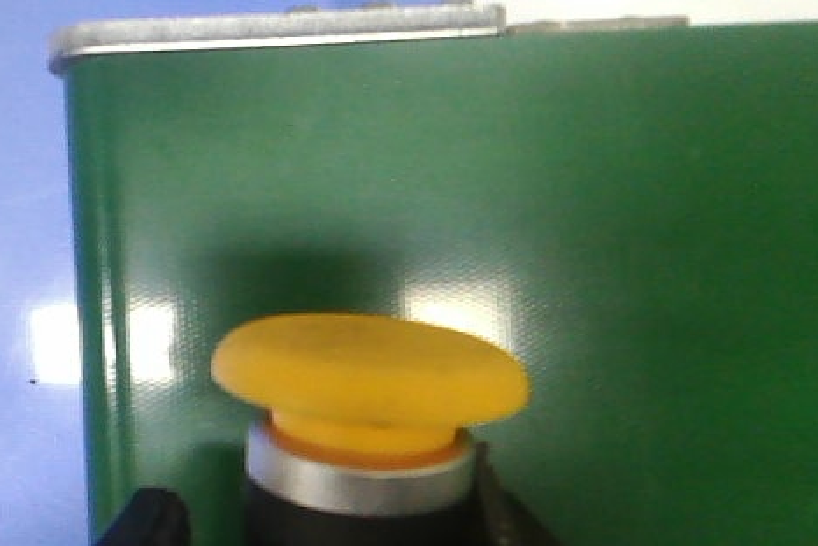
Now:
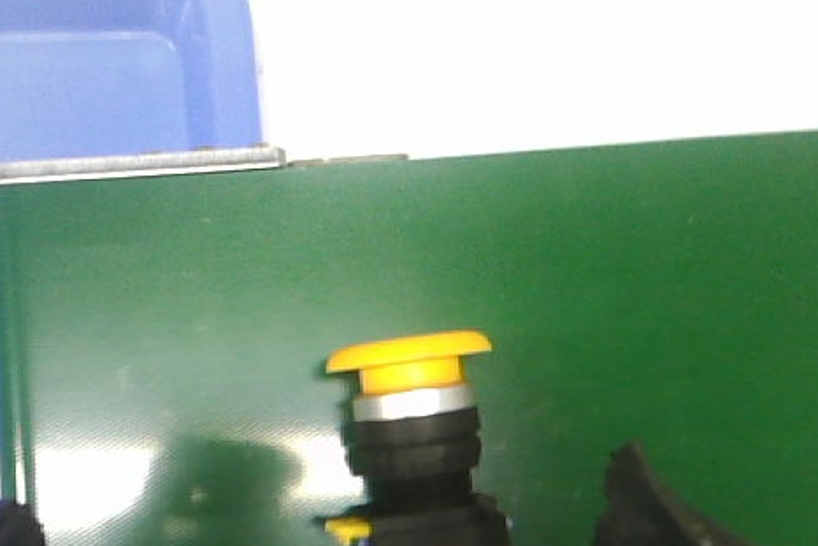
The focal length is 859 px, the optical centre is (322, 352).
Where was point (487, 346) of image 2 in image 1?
moved
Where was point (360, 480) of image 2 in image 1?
moved
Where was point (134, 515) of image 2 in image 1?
hidden
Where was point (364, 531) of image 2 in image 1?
moved
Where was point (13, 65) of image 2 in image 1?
out of view
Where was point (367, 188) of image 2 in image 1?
[618, 72]
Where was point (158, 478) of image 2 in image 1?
hidden
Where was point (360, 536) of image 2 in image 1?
moved
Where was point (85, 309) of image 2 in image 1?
[204, 240]
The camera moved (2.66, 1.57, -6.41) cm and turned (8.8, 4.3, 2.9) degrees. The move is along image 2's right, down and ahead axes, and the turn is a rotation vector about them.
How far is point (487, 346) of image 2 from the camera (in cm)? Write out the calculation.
Match in image 1: it moved, so can't triangulate
Depth by eye ≈ 21.3 cm
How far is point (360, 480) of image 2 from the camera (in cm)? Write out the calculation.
Match in image 1: it moved, so can't triangulate
Depth by eye ≈ 21.8 cm
